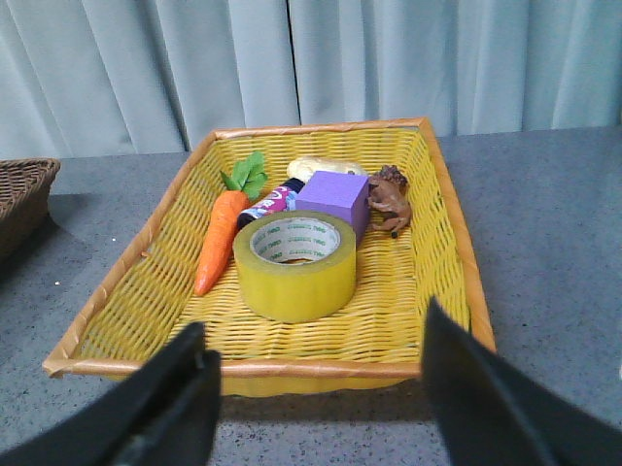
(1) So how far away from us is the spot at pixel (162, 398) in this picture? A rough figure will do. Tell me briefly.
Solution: Close to 3 inches.
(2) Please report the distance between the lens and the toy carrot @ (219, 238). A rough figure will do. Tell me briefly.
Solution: It's 19 inches away.
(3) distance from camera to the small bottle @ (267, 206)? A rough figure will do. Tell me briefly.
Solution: Around 20 inches.
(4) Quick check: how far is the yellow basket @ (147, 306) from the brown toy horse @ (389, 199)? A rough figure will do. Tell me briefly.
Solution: It's about 11 inches.
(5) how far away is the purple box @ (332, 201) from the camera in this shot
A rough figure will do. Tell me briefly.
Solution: 19 inches from the camera.
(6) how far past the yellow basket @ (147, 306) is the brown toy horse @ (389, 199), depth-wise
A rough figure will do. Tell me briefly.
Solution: About 4 inches.
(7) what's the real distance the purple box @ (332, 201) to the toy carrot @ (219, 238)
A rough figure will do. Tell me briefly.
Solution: ~5 inches
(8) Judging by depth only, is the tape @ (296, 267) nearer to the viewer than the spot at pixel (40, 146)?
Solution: Yes
